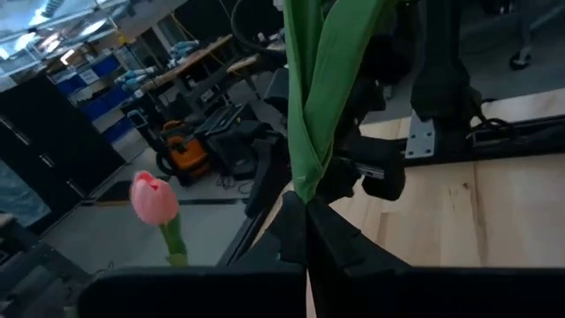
| the surface at (490, 15) camera distance | 2507 millimetres |
| distance from camera to the surface at (489, 25) | 2420 millimetres |
| 3D distance between the surface at (160, 182) and the surface at (260, 262) | 177 millimetres |
| the surface at (167, 79)/the surface at (149, 196) closer to camera | the surface at (149, 196) |
| the surface at (391, 215)/the surface at (160, 182) farther from lens | the surface at (391, 215) |
| the surface at (260, 262) camera depth | 60 millimetres |
